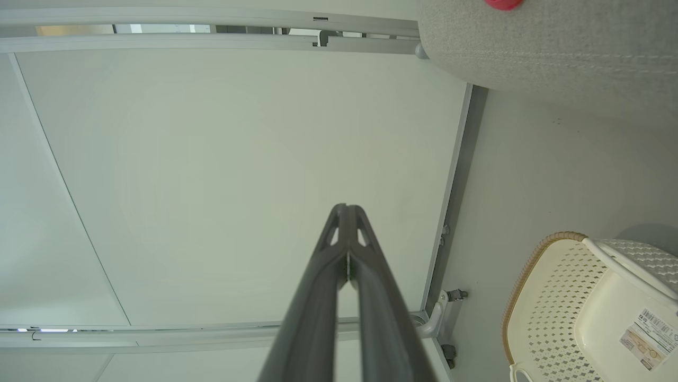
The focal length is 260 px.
**Question:** what is distance of point <131, 133> to the camera
**Answer:** Point <131, 133> sits about 700 mm away.

**Question:** Between point <163, 285> and point <547, 135>, which is nearer the lens?
**Answer:** Point <547, 135> is nearer the lens.

**Question:** Hey, which is nearer the camera, point <111, 257> or point <378, 75>?
**Answer:** Point <378, 75>, by the look of it.

**Question:** What's the camera depth reading for point <340, 110>?
**Answer:** Looks like 714 mm.

**Question:** Compute the depth of point <252, 40> in camera coordinates.
**Answer:** Its depth is about 634 mm.

**Question:** what's the real distance point <378, 75> to point <340, 110>
**Answer:** The distance is about 134 mm.

